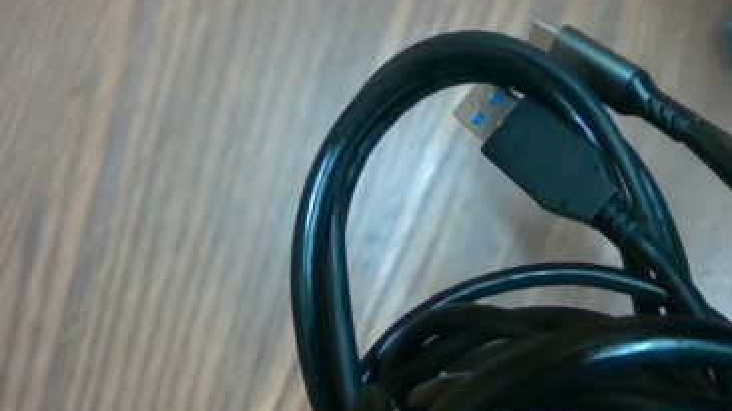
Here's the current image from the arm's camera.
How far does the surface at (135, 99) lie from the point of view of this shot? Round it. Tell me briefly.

The range from the camera to the surface at (135, 99) is 0.28 m.

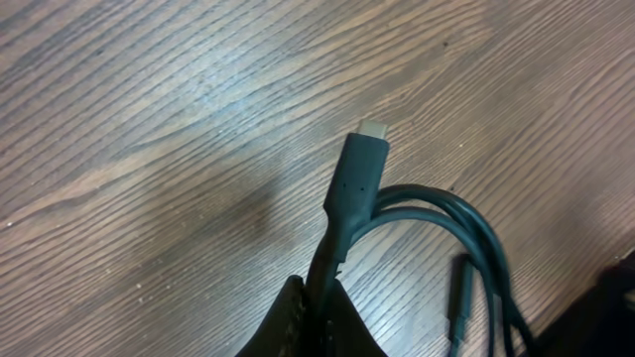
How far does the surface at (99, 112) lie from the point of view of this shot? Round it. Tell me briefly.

The range from the camera to the surface at (99, 112) is 0.21 m.

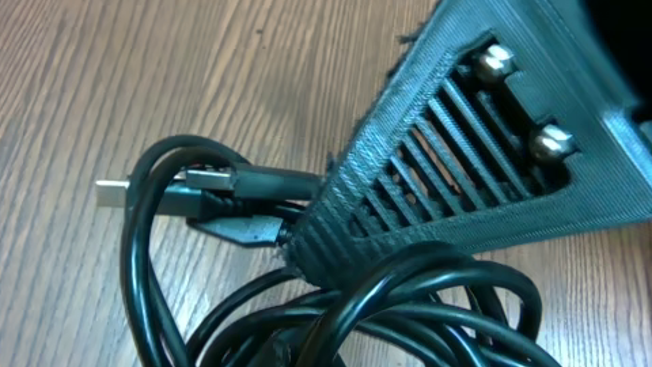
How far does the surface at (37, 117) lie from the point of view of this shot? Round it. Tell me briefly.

The range from the camera to the surface at (37, 117) is 0.30 m.

